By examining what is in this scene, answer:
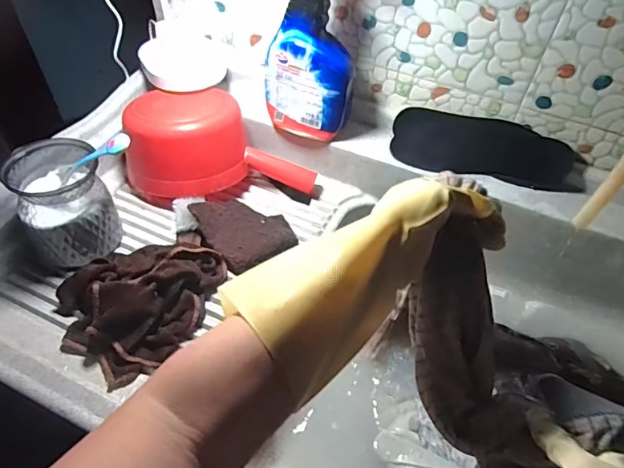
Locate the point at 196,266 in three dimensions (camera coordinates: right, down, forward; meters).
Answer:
(-0.136, 0.038, 0.545)

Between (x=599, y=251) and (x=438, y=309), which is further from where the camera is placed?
(x=599, y=251)

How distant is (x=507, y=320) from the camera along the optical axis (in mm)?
688

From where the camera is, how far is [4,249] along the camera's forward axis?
56.1 cm

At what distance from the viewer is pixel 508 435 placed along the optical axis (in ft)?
1.360

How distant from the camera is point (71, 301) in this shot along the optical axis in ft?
1.740

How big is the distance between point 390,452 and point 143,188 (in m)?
0.477

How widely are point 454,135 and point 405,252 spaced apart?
0.370m

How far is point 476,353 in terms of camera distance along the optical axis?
16.55 inches

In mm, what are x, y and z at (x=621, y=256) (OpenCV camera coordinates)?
(401, 29, 603)

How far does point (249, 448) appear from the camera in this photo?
1.024 ft

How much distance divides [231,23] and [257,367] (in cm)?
59.6

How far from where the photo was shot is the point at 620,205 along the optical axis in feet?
1.981

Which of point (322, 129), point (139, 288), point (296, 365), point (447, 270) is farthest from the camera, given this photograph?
point (322, 129)

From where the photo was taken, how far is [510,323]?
2.247 ft

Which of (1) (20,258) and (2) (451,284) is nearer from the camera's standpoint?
(2) (451,284)

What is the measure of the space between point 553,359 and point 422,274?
1.217 ft

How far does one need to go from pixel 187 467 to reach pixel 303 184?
1.576ft

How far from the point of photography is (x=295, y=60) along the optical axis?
622mm

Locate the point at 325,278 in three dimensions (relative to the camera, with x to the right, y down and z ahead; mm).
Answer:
(10, 33, 342)

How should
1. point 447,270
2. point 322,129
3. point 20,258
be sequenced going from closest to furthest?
point 447,270 < point 20,258 < point 322,129

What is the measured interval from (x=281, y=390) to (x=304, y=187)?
16.33 inches

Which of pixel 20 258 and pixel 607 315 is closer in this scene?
pixel 20 258
